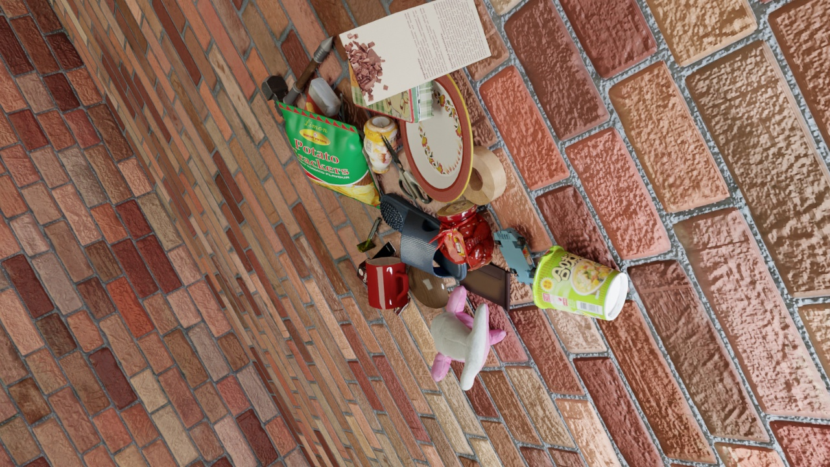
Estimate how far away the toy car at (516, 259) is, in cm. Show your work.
Endpoints: (501, 229), (530, 285)
Physical size ≈ 10.4 cm
Apparent size = sqrt((530 - 501)^2 + (285 - 229)^2) = 63 px
Focal length ≈ 600 px
Distance = focal length * physical size / apparent size = 600 * 10.4 / 63 = 99.0 cm
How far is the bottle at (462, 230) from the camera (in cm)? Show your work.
Endpoints: (468, 200), (469, 270)
Physical size ≈ 11.9 cm
Apparent size = sqrt((469 - 468)^2 + (270 - 200)^2) = 70 px
Distance = focal length * physical size / apparent size = 600 * 11.9 / 70 = 102.0 cm
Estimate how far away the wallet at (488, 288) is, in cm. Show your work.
Endpoints: (460, 281), (509, 307)
Physical size ≈ 10.4 cm
Apparent size = sqrt((509 - 460)^2 + (307 - 281)^2) = 55 px
Distance = focal length * physical size / apparent size = 600 * 10.4 / 55 = 113.5 cm
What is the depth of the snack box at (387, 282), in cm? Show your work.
Endpoints: (397, 257), (397, 314)
Physical size ≈ 13.3 cm
Apparent size = 314 - 257 = 57 px
Distance = focal length * physical size / apparent size = 600 * 13.3 / 57 = 140.0 cm
